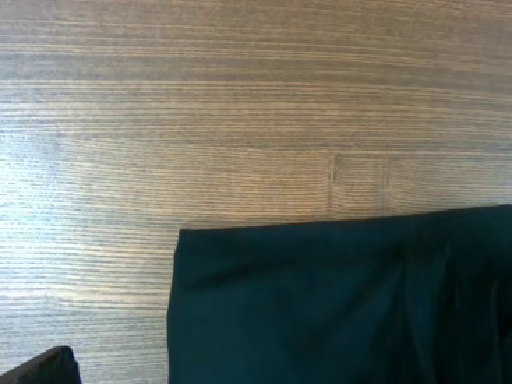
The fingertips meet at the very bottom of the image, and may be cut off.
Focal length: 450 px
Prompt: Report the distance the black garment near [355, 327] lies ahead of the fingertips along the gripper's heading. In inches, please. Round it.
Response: 6 inches

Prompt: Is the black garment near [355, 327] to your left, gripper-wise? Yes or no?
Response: no

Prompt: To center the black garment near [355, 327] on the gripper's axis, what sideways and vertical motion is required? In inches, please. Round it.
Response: 1 inch to the right, 4 inches down

